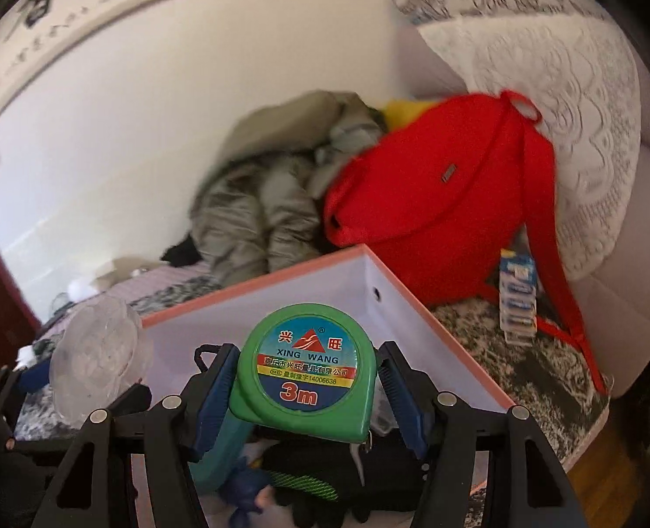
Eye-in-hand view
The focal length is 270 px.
**Question:** Give the depth of the green tape measure at x=306, y=372 relative to the camera.
A. 4 inches
B. 8 inches
C. 5 inches
**Answer:** A

**Question:** Can you see whether the pink box at x=459, y=350 or the spot at pixel x=189, y=422 is farther from the camera?
A. the pink box at x=459, y=350
B. the spot at pixel x=189, y=422
**Answer:** A

**Question:** Does the spot at pixel x=300, y=227 appear deeper in the image than the spot at pixel x=105, y=258?
A. No
B. Yes
**Answer:** A

**Question:** please estimate depth for the spot at pixel x=241, y=165
A. 35 inches
B. 19 inches
**Answer:** B

**Question:** The green tape measure at x=306, y=372 is how far from the spot at pixel x=154, y=344?
A. 6 inches
B. 13 inches
**Answer:** B

**Question:** Estimate the distance between the camera and the spot at pixel x=330, y=362.
A. 4 inches
B. 6 inches
**Answer:** A

**Question:** From this vantage point, how far off is the spot at pixel x=154, y=344?
A. 3 inches
B. 12 inches
C. 6 inches
**Answer:** B

**Question:** Let me know whether the spot at pixel x=431, y=390 is farther from the camera than 1.3 inches.
A. Yes
B. No
**Answer:** A

